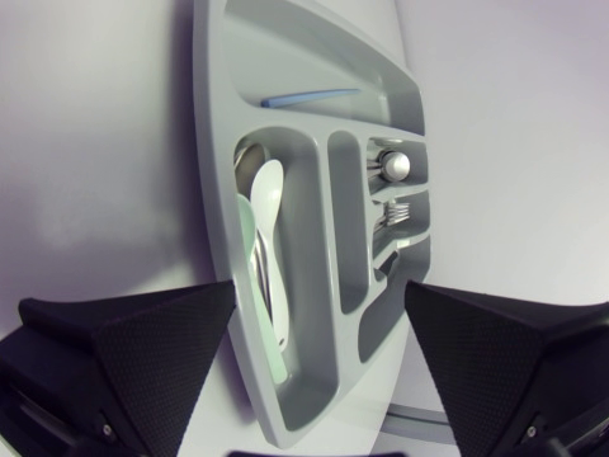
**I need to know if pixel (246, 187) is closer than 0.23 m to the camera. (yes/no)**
yes

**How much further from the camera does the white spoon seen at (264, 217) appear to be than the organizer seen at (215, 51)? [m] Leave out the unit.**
0.063

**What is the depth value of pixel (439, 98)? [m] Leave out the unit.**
0.539

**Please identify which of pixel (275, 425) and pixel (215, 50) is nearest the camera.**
pixel (215, 50)

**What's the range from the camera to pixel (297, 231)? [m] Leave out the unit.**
0.175

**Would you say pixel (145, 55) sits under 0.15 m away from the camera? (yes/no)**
yes

